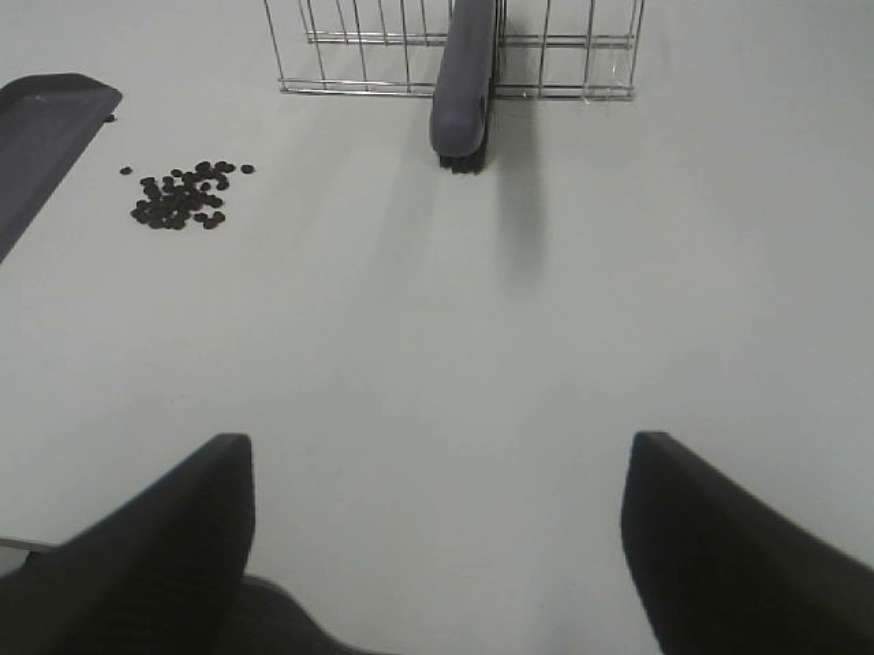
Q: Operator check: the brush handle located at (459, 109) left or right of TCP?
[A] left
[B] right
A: [B] right
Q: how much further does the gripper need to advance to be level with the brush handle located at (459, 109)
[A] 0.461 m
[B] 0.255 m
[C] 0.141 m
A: [B] 0.255 m
